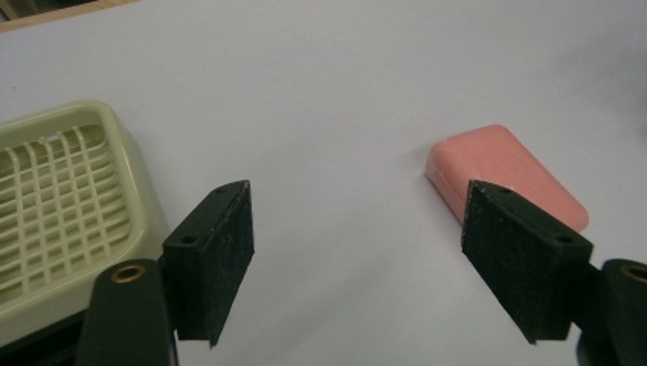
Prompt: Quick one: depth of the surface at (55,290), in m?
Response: About 0.136 meters.

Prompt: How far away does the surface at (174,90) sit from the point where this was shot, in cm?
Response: 25.8 centimeters.

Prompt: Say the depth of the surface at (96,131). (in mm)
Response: Maybe 207 millimeters.

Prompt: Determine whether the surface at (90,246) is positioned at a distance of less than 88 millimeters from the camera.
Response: no

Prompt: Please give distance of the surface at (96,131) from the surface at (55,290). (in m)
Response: Around 0.109 meters.

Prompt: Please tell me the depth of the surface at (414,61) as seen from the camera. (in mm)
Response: The camera is 285 millimeters from the surface at (414,61).

